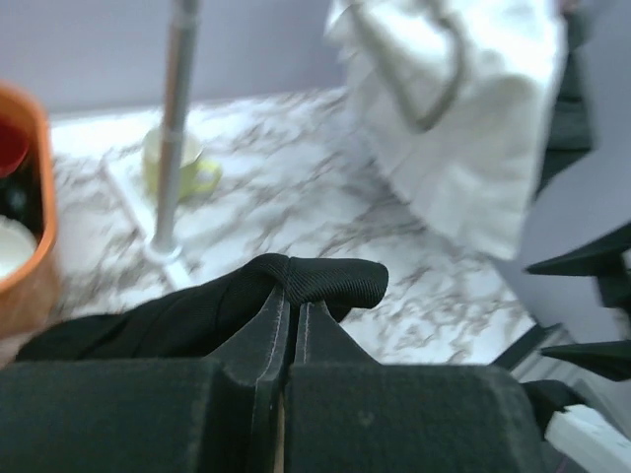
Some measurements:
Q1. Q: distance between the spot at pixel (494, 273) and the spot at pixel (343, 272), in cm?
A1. roughly 79.5 cm

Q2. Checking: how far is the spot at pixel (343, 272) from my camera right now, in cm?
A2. roughly 12.6 cm

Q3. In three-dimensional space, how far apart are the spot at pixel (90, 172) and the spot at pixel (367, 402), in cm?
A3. roughly 70.5 cm

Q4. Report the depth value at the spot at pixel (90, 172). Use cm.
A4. roughly 61.7 cm

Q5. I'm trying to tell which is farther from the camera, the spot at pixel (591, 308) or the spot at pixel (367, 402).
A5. the spot at pixel (591, 308)

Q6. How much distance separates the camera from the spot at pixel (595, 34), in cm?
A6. roughly 61.8 cm

